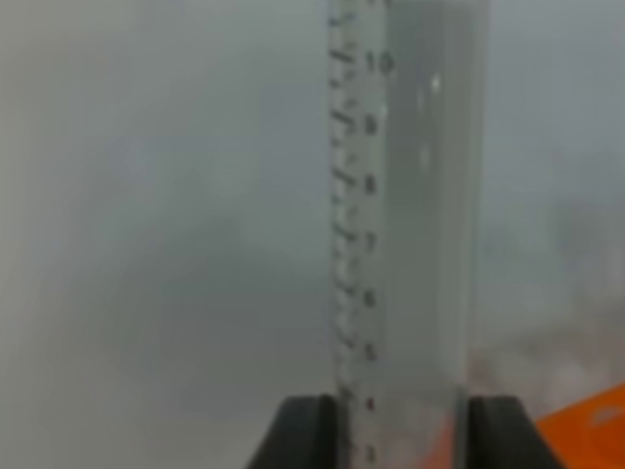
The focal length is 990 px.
Is the point at <52, 228> in excess of 20 cm from the lens?

yes

Is the point at <49, 302> in excess of 51 cm from the lens?

no

Is the point at <52, 198> in excess of 10 cm from the lens?

yes

Is the point at <80, 117> in excess of 10 cm from the lens?

yes

Is the point at <583, 54> in excess of 30 cm from the lens?

yes

